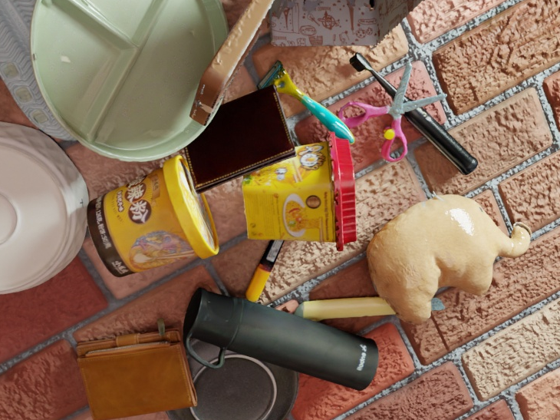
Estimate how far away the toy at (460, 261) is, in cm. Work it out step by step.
Edge pixels: (378, 294), (527, 226)
True span parallel to the image plane ≈ 20.8 cm
Span in the image = sqrt((527 - 378)^2 + (294 - 226)^2) = 164 px
Focal length ≈ 700 px
Distance from the camera = focal length * true span / span in the image = 700 * 20.8 / 164 = 88.8 cm
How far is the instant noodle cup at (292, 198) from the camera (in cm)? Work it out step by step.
Edge pixels: (336, 137), (336, 248)
True span parallel to the image plane ≈ 12.8 cm
Span in the image = 248 - 137 = 111 px
Distance from the camera = focal length * true span / span in the image = 700 * 12.8 / 111 = 80.7 cm
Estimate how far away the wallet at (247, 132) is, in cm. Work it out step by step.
Edge pixels: (186, 158), (286, 119)
True span parallel to the image plane ≈ 12.1 cm
Span in the image = sqrt((286 - 186)^2 + (158 - 119)^2) = 107 px
Distance from the camera = focal length * true span / span in the image = 700 * 12.1 / 107 = 79.2 cm
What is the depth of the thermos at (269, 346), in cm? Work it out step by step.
Edge pixels: (187, 309), (377, 367)
True span parallel to the image plane ≈ 24.7 cm
Span in the image = sqrt((377 - 187)^2 + (367 - 309)^2) = 199 px
Distance from the camera = focal length * true span / span in the image = 700 * 24.7 / 199 = 86.9 cm
